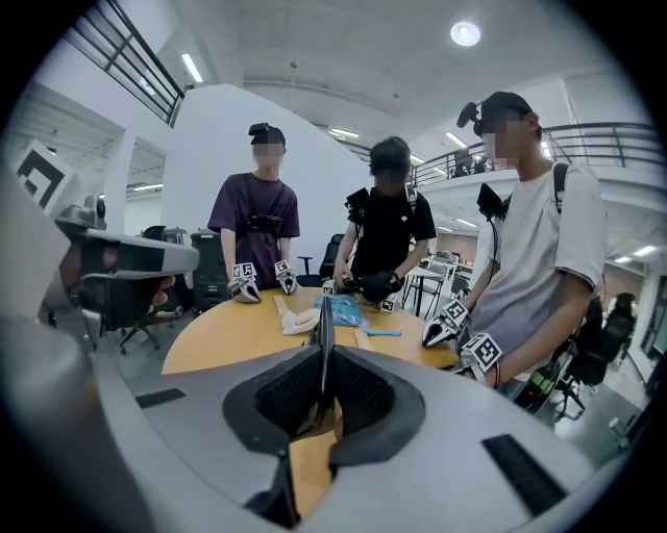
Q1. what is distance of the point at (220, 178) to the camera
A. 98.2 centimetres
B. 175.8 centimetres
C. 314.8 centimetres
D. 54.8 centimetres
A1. B

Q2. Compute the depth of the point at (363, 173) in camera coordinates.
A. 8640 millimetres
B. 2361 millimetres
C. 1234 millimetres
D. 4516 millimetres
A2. B

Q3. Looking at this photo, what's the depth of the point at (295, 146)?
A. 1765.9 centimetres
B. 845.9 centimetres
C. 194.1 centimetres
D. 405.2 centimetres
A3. C

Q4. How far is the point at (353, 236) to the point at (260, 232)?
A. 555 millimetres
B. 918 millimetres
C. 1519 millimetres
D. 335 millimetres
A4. A

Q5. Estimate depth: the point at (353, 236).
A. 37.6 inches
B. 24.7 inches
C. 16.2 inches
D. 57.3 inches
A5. A

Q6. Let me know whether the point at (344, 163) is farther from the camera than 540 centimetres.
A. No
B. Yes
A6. A

